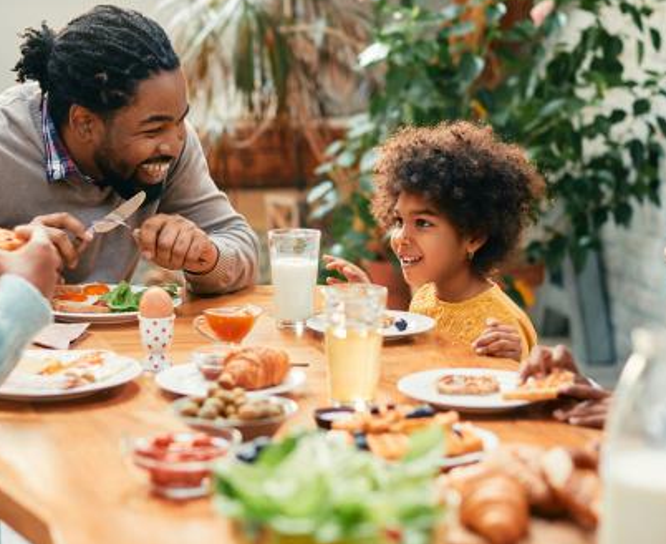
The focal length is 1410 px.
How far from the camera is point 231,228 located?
2.68 m

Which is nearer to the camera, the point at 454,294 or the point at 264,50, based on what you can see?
the point at 454,294

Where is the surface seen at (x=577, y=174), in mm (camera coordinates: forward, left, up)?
(4585, -792, 314)

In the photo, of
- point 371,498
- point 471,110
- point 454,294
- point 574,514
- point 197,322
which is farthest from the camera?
point 471,110

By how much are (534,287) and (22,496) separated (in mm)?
3698

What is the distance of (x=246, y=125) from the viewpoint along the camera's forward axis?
4.62m

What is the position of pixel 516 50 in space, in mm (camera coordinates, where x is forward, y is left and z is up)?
(4832, -627, 758)

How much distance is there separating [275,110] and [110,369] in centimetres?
277

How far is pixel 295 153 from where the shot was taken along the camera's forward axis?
466 cm

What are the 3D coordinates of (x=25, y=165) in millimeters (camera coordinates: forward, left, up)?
(2526, 554, 193)

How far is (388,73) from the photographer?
13.8ft

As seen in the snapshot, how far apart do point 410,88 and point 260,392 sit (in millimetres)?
2548

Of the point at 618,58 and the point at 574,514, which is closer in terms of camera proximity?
the point at 574,514

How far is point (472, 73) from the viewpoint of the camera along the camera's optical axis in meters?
4.11

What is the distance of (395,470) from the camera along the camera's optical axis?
1.16 meters

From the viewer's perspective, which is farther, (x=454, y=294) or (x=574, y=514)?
(x=454, y=294)

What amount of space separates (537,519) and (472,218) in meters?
1.37

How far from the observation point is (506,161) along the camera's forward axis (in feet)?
9.05

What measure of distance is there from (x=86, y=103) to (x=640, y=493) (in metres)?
1.61

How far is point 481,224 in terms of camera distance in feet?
8.74

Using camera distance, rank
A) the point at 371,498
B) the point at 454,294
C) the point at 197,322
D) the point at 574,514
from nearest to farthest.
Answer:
the point at 371,498 → the point at 574,514 → the point at 197,322 → the point at 454,294

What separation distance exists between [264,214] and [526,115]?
1184 mm

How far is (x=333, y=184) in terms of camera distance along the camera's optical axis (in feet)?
14.6
